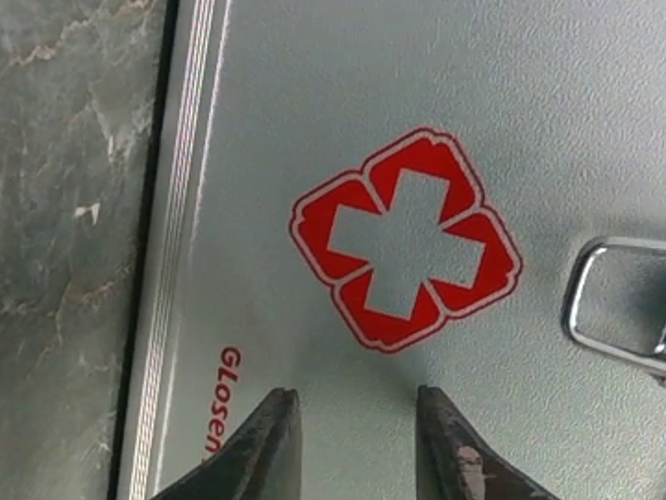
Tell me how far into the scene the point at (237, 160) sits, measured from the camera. roughly 13.7 cm
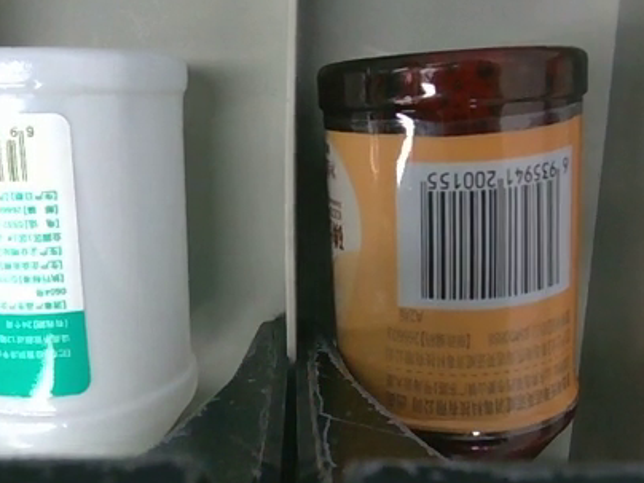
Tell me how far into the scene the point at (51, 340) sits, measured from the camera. roughly 10.8 cm
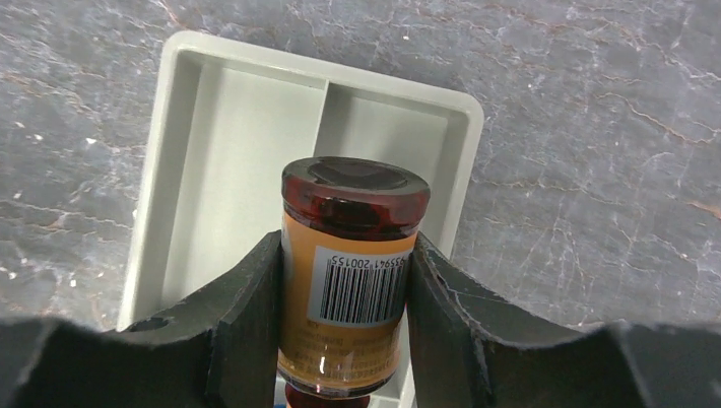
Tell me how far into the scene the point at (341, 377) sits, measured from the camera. roughly 12.2 cm
